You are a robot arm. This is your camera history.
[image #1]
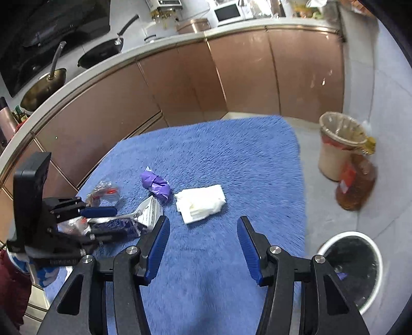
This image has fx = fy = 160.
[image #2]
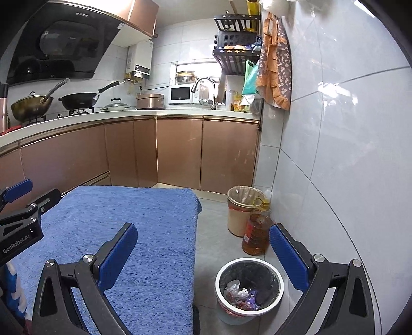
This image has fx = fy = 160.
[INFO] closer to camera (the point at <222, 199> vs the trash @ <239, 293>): The trash @ <239, 293>.
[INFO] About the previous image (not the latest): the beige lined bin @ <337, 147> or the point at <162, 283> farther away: The beige lined bin @ <337, 147>.
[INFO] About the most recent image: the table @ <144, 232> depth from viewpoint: 39.2 cm.
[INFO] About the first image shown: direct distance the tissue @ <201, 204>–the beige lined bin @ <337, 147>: 66.0 cm.
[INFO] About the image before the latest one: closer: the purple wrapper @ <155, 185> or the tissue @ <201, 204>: The tissue.
